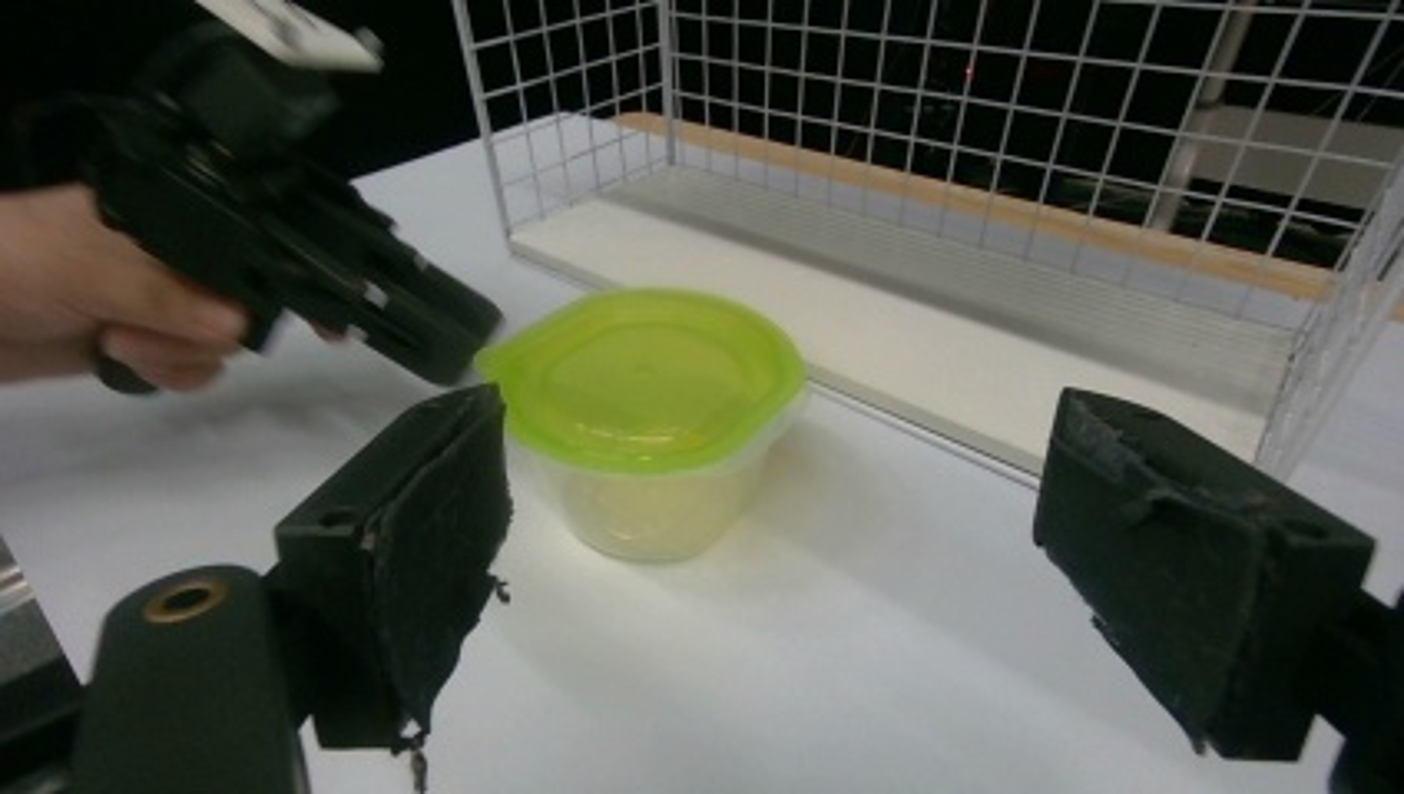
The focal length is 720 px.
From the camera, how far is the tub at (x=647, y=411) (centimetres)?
about 23.7 centimetres
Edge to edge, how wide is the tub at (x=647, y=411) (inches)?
about 3.8 inches
